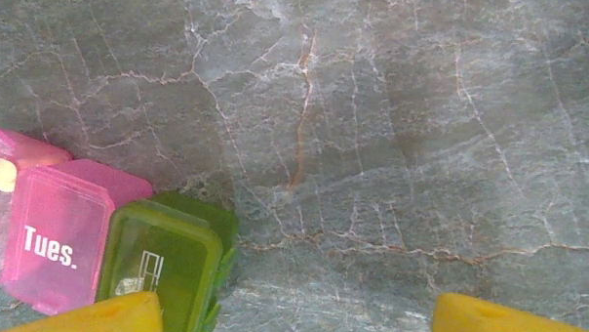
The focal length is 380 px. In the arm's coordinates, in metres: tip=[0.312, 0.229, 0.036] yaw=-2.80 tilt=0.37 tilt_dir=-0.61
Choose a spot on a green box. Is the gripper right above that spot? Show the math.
Green box: pixel (167, 269)
Where the gripper would land: (312, 277)
Gap right in the picture ~ -0.031 m
Gap up in the picture ~ 0.011 m
Picture right, in the arm's axes = (cos(yaw), sin(yaw)) = (cos(-2.80), sin(-2.80)) = (-0.942, -0.335)
Picture up, in the arm's axes = (-sin(yaw), cos(yaw)) = (0.335, -0.942)
Move = gap right * picture right + gap up * picture up = -0.031 * (-0.942, -0.335) + 0.011 * (0.335, -0.942) = (0.033, 0.000) m
Target = tip + move = (0.312, 0.229) + (0.033, 0.000) = (0.345, 0.229) m
Length of the move = sqrt(0.033**2 + 0.000**2) = 0.033 m
Lined up (within 0.02 m)? 0.033 >= 0.02, so no
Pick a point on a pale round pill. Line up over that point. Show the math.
Pale round pill: pixel (2, 174)
Where the gripper would land: (312, 277)
Gap right in the picture ~ -0.089 m
Gap up in the picture ~ 0.031 m
Picture right, in the arm's axes = (cos(yaw), sin(yaw)) = (cos(-2.80), sin(-2.80)) = (-0.942, -0.335)
Picture up, in the arm's axes = (-sin(yaw), cos(yaw)) = (0.335, -0.942)
Move = gap right * picture right + gap up * picture up = -0.089 * (-0.942, -0.335) + 0.031 * (0.335, -0.942) = (0.094, 0.001) m
Target = tip + move = (0.312, 0.229) + (0.094, 0.001) = (0.406, 0.230) m
Length of the move = sqrt(0.094**2 + 0.001**2) = 0.094 m
Lined up already (within 0.02 m)? 0.094 >= 0.02, so no
